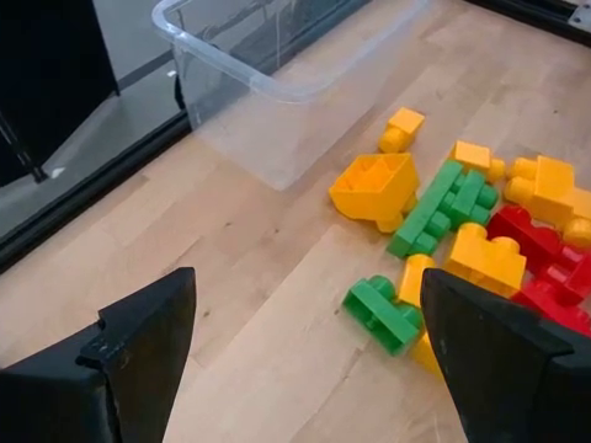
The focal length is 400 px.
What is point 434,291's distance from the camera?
10.1 centimetres

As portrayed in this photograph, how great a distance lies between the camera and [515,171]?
46.1 cm

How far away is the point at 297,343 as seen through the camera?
0.346m

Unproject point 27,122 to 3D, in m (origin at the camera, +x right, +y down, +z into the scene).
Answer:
(-0.960, -0.356, 1.344)

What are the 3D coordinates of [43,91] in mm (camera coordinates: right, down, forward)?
(-925, -479, 1384)

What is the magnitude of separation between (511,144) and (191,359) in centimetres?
45.5

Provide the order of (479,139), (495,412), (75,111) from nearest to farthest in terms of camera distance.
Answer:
1. (495,412)
2. (479,139)
3. (75,111)

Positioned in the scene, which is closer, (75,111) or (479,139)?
(479,139)

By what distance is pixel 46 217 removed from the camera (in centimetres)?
38.1

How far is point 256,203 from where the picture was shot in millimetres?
429

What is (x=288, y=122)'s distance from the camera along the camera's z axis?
0.344 meters

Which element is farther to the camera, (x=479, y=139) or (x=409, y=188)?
(x=479, y=139)

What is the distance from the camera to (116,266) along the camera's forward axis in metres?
0.371

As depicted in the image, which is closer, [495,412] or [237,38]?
[495,412]

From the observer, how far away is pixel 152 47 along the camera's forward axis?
2.008m

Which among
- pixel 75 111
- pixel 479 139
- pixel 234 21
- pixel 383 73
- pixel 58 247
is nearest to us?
pixel 58 247

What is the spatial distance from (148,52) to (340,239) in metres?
1.974

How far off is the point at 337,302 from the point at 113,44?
204.3 cm

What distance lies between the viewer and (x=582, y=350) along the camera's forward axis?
0.066 m

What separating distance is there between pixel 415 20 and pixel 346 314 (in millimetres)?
299

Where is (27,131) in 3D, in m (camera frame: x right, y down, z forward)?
(-0.967, -0.328, 1.353)

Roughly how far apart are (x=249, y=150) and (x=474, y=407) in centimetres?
36.0

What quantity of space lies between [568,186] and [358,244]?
9.02 inches
